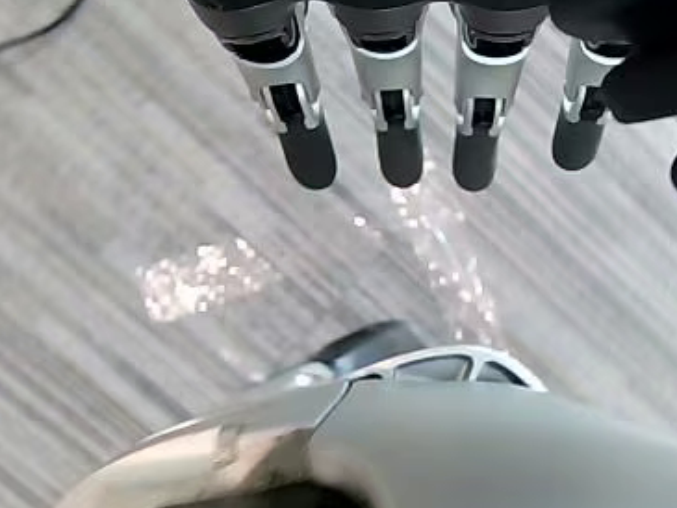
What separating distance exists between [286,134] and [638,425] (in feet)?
1.62

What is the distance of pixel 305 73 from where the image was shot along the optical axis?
0.14 metres

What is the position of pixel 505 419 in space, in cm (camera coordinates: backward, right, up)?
(-13.8, 4.3, -4.3)

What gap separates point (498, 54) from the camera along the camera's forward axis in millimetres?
133

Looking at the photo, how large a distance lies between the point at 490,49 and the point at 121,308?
0.53m

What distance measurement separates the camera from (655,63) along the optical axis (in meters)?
0.06

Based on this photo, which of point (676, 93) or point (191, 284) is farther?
point (191, 284)

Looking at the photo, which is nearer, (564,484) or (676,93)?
(676,93)

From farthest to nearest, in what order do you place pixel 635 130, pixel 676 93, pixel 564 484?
pixel 635 130, pixel 564 484, pixel 676 93

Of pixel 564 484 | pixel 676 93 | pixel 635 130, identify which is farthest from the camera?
pixel 635 130

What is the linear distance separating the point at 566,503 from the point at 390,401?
6.8 cm

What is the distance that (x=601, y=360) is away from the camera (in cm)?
50.3

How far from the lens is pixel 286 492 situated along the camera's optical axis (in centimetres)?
13.8

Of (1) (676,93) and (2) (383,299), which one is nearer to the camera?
(1) (676,93)

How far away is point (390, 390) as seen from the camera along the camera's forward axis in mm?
174

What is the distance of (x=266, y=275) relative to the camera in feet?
1.87

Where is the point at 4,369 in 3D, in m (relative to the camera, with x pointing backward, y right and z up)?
(-0.618, -0.318, -0.116)

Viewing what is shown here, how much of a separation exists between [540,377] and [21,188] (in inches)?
20.82

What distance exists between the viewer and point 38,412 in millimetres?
613

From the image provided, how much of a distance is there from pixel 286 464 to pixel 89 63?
55.2cm

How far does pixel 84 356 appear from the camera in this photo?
0.60 m

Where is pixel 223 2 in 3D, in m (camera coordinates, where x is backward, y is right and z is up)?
(-0.099, -0.018, 0.040)

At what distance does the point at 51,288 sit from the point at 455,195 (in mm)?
400
